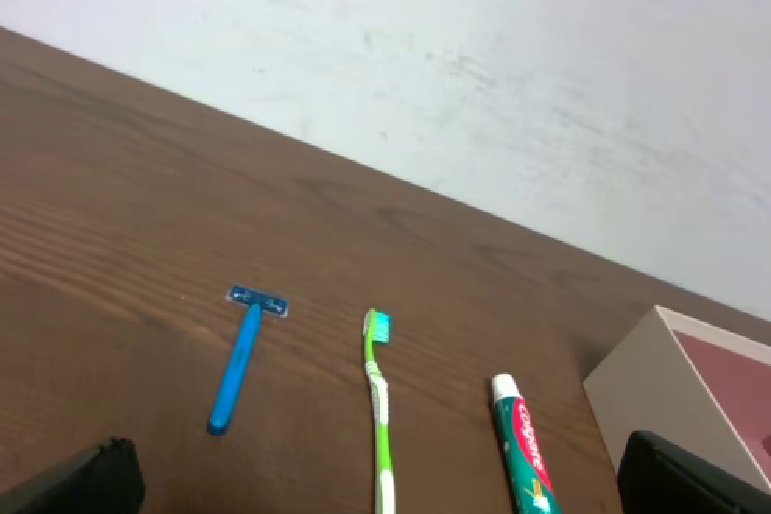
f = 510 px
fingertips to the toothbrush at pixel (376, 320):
28 cm
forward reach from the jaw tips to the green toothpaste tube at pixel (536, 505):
13 cm
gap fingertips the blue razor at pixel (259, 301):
27 cm
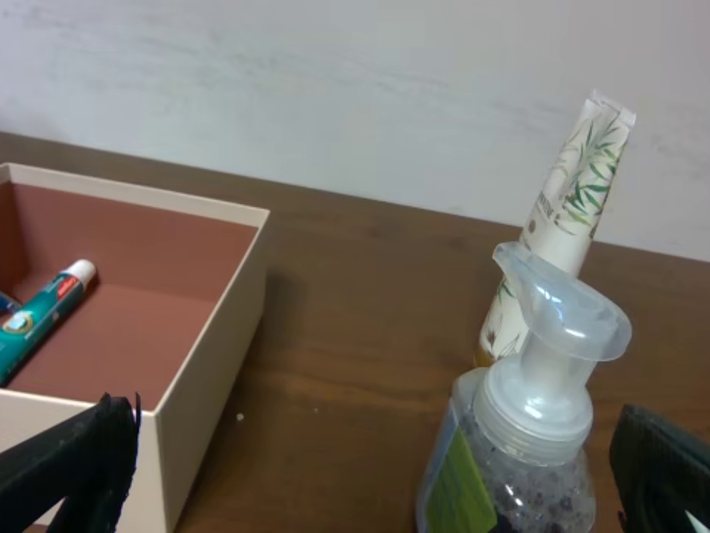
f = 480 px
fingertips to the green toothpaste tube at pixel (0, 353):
29 cm
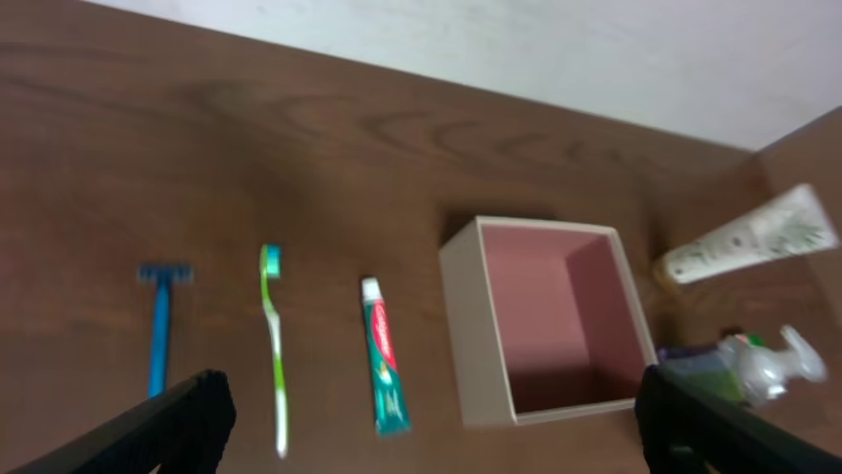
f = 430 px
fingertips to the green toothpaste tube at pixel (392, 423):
34 cm
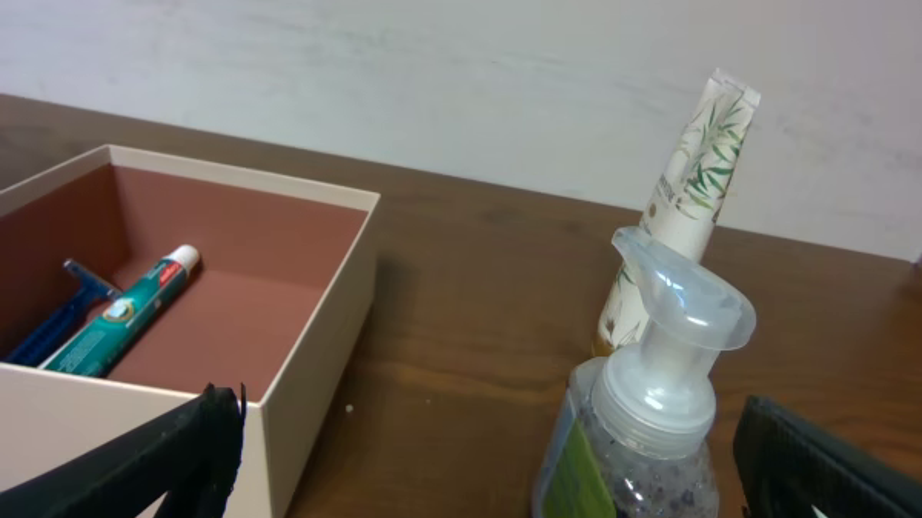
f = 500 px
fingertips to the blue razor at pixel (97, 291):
34 cm
